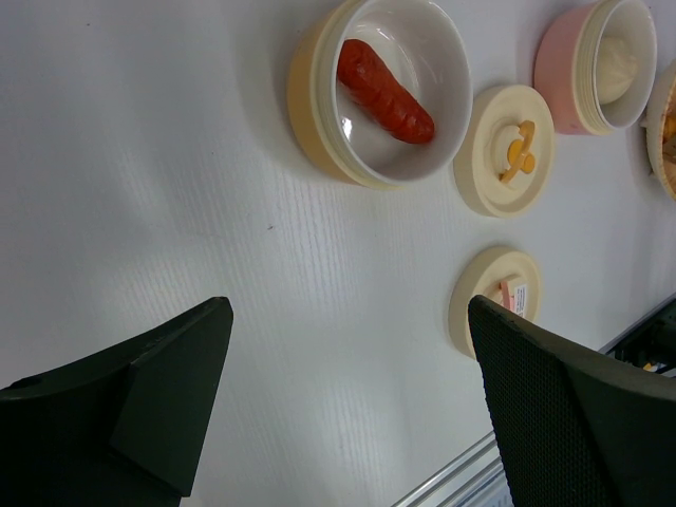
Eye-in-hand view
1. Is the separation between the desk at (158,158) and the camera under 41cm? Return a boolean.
True
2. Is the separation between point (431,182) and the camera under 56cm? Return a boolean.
True
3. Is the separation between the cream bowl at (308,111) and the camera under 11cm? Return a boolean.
False
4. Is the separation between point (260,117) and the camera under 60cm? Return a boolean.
True
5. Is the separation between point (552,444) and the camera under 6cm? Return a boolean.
False
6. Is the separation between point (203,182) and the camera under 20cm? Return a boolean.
False
